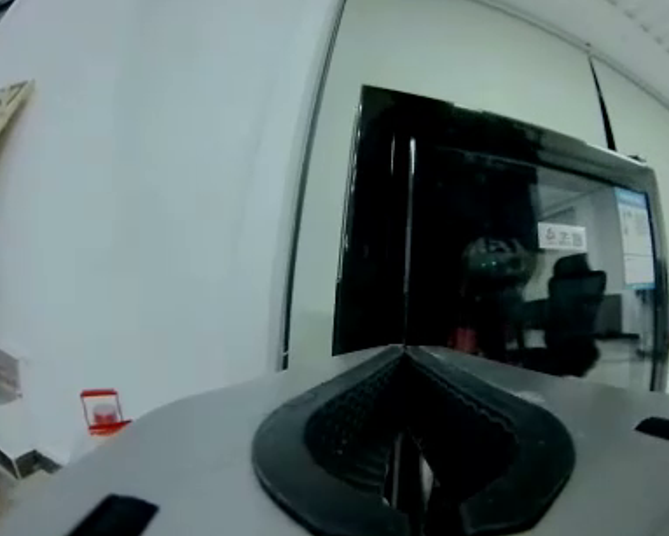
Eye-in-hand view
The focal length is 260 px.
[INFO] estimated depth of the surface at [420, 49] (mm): 890
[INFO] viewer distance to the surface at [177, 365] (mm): 750
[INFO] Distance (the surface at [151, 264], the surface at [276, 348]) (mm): 438
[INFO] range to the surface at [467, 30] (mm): 893
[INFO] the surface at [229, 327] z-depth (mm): 748
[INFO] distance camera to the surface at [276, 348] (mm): 790
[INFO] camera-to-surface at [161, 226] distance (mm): 739
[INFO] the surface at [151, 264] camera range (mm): 739
